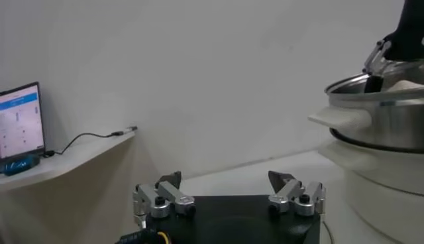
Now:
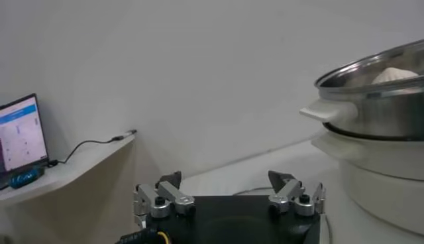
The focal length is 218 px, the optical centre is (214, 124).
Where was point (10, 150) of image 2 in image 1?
[6, 138]
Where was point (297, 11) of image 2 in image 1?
[309, 19]
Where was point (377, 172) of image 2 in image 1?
[387, 185]
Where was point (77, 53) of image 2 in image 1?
[84, 44]
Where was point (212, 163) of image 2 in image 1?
[212, 166]
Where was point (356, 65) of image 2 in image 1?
[369, 76]
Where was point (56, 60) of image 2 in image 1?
[62, 50]
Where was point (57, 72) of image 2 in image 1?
[62, 62]
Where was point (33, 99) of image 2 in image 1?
[35, 87]
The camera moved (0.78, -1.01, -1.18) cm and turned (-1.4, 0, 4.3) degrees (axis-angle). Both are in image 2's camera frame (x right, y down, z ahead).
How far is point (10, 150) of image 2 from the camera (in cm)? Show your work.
In image 1: (6, 138)
Lens distortion: small
With the camera's turn undone = (6, 138) rotated by (1.4, 0, -4.3) degrees = (8, 148)
Shift in x = 8 − 10 = -2 px, too small to triangulate
Estimated depth ≈ 73.9 cm
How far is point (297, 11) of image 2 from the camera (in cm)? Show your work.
In image 1: (309, 19)
Lens distortion: small
With the camera's turn undone = (309, 19) rotated by (1.4, 0, -4.3) degrees = (302, 5)
Shift in y = 5 − 11 = -6 px, too small to triangulate
Estimated depth ≈ 61.8 cm
